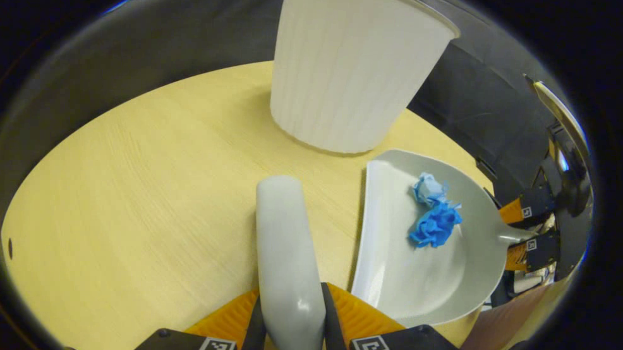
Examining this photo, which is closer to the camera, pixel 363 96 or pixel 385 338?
pixel 385 338

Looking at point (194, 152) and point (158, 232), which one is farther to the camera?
point (194, 152)

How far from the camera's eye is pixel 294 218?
0.394 feet

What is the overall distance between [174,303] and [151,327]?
0.133 ft

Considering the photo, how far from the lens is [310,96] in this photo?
209 millimetres

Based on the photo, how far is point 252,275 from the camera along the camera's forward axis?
0.142 m

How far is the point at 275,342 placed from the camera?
0.234 feet

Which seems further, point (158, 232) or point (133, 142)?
point (133, 142)

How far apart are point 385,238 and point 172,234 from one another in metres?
0.214

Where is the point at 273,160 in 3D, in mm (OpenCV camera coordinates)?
(-45, -21, 239)

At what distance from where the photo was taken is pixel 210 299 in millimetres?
117

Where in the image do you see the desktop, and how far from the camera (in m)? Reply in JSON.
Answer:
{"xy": [141, 208], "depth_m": 0.150}

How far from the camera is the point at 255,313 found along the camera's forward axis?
8.3 centimetres

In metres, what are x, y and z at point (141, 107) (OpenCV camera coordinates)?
(-0.304, -0.158, 0.256)

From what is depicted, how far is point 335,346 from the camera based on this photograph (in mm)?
55

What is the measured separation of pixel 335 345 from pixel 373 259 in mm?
127

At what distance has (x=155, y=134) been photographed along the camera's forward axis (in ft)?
0.725

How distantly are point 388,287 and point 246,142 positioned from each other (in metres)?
0.252

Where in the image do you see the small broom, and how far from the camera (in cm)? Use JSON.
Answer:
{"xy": [286, 253], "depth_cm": 10.3}
